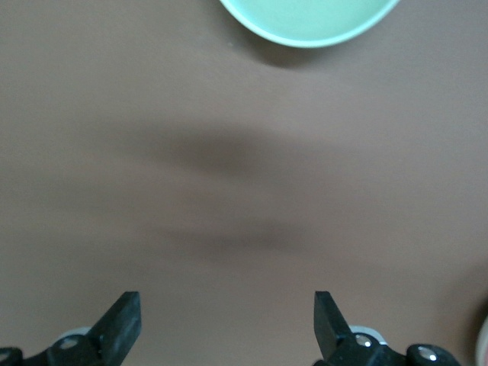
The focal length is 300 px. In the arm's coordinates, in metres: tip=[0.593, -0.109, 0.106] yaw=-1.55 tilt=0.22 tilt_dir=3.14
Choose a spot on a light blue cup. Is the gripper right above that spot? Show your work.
Light blue cup: pixel (295, 23)
Spot straight below the gripper: (235, 217)
Offset right in the image: about 0.048 m
Offset up in the image: about 0.157 m
Image right, in the arm's axes = (cos(yaw), sin(yaw)) = (cos(-1.55), sin(-1.55)) = (0.021, -1.000)
Image up, in the arm's axes = (-sin(yaw), cos(yaw)) = (1.000, 0.021)
Move = offset right * image right + offset up * image up = 0.048 * (0.021, -1.000) + 0.157 * (1.000, 0.021) = (0.158, -0.045) m
New position = tip + move = (0.593, -0.109) + (0.158, -0.045) = (0.751, -0.154) m
Length of the move = sqrt(0.158^2 + (-0.045)^2) = 0.164 m
Lined up (within 0.02 m)? 0.164 >= 0.02, so no
